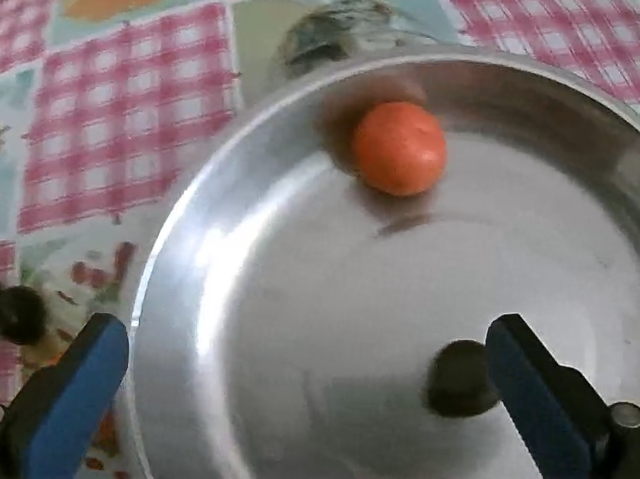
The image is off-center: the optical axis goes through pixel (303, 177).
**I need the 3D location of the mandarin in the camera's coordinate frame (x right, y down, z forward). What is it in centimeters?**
(3.5, -1.5, 16.6)

